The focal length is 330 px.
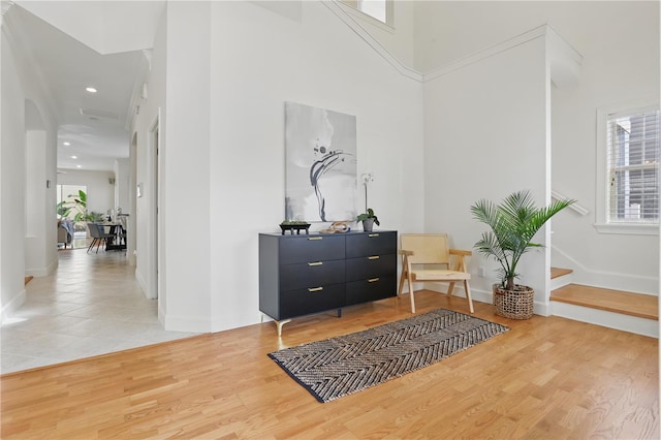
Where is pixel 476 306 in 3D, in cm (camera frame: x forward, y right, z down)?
(390, 175, 103)

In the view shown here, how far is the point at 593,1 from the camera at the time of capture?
12.7 ft

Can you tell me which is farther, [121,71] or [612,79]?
[121,71]

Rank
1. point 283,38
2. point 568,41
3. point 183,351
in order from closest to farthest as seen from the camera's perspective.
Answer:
point 183,351 < point 283,38 < point 568,41

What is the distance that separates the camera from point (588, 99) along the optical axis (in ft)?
13.3

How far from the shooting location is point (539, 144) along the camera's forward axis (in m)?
3.54

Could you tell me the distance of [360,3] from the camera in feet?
18.3

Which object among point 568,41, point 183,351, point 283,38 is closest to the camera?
point 183,351

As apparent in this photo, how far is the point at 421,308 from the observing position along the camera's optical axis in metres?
3.80

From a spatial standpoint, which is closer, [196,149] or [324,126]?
[196,149]

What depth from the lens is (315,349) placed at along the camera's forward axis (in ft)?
8.59

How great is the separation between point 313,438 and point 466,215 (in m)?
3.46

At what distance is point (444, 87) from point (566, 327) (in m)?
3.29

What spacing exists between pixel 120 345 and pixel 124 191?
32.5 feet

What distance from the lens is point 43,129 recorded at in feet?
18.0

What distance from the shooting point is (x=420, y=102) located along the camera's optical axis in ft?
15.8

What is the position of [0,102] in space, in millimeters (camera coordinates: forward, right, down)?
(3104, -3145, -1117)

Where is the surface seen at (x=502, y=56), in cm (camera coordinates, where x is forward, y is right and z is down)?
(387, 204, -194)

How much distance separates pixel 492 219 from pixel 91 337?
169 inches

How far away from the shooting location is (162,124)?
10.3ft

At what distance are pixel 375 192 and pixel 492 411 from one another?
112 inches

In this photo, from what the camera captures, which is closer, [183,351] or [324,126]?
[183,351]

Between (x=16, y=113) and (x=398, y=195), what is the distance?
4.59 m
